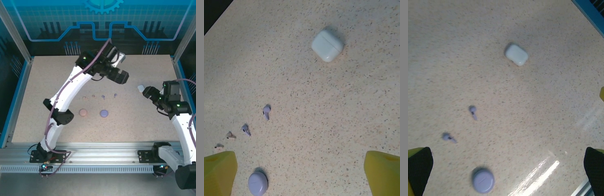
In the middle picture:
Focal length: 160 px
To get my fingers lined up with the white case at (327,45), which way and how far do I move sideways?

Right: 5.0 cm

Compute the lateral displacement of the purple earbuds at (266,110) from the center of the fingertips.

Left: 7.2 cm

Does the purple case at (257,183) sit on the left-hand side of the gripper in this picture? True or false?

True

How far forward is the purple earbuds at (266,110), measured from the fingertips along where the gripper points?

24.3 cm

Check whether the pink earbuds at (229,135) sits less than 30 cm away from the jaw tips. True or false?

False

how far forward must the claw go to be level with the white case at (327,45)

22.7 cm

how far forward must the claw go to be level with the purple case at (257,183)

15.6 cm

